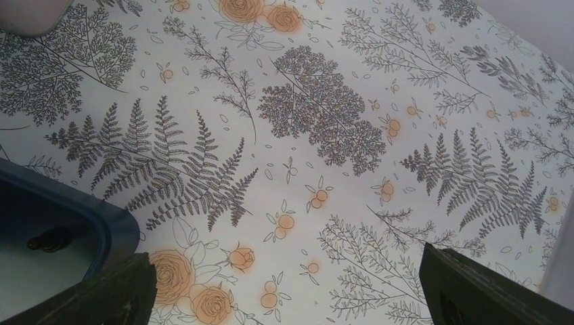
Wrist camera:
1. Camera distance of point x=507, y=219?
27.3 centimetres.
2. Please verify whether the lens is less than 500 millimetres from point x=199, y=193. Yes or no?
Yes.
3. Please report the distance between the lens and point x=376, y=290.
24.0 centimetres.
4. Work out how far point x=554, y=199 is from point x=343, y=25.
27.1 centimetres.
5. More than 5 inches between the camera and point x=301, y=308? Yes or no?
Yes.
